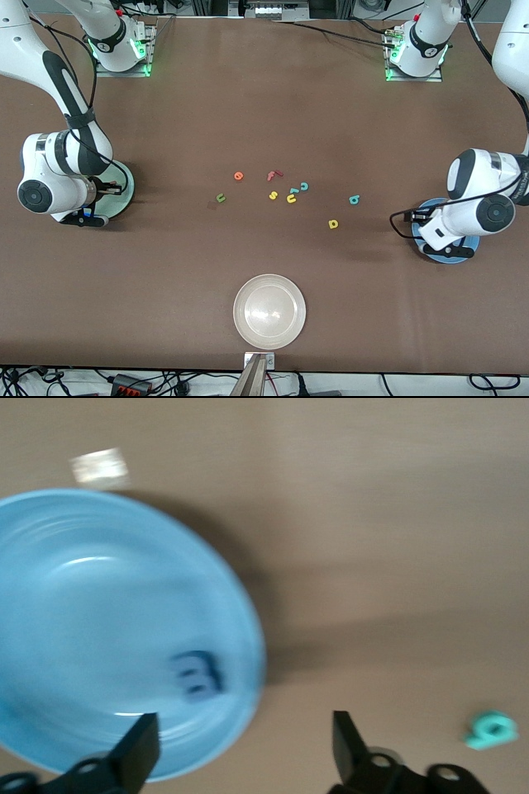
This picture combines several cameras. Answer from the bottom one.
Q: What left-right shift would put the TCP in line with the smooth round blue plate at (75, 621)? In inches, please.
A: left: 4.5 inches
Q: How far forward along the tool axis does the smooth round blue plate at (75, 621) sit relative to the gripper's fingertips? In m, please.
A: ~0.045 meters
